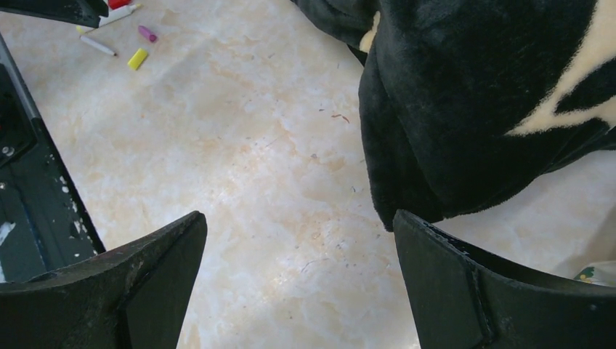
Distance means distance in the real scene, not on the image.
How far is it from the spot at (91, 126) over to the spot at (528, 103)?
50.4 cm

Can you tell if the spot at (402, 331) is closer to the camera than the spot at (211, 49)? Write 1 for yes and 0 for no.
1

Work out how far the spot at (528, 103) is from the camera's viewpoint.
17.6 cm

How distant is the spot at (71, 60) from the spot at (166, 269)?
54.4 cm

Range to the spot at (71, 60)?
48.7 cm

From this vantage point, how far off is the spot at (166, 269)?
10.5 cm

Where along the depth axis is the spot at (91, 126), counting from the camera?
43.8 cm

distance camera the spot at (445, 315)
9.5 cm

